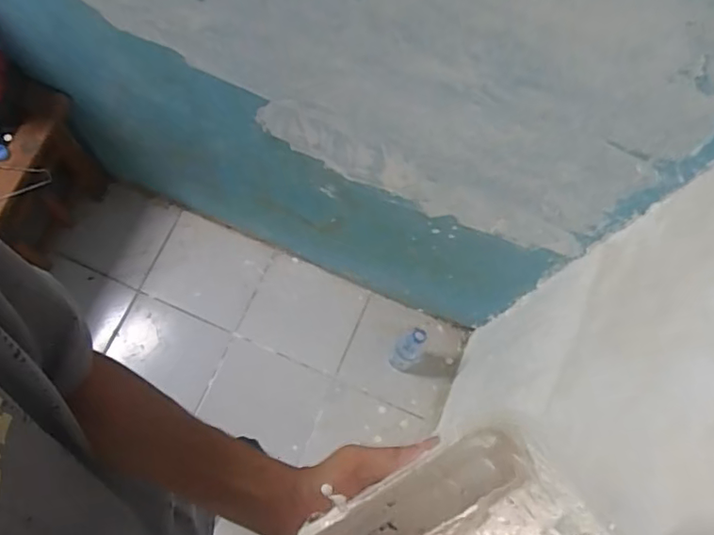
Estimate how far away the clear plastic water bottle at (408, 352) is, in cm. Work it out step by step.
Endpoints: (417, 327), (400, 371)
Physical span ~ 11.2 cm
Span in the image = sqrt((417 - 400)**2 + (371 - 327)**2) = 47 px
Focal length ~ 560 px
Depth = focal length * physical span / span in the image = 560 * 11.2 / 47 = 133.4 cm
